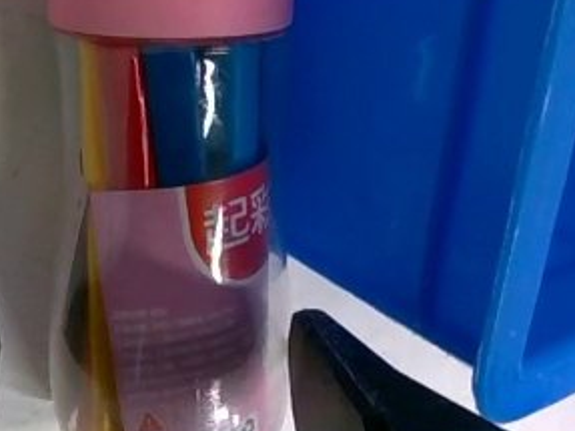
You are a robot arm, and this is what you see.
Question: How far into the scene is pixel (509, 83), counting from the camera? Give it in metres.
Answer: 0.106

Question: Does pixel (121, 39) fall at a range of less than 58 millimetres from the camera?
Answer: no

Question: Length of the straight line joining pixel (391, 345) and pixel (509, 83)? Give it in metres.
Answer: 0.158

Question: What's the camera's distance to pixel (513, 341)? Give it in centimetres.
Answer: 12.1

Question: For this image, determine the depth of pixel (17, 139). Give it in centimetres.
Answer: 15.0

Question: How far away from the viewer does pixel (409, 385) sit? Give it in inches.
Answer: 4.1

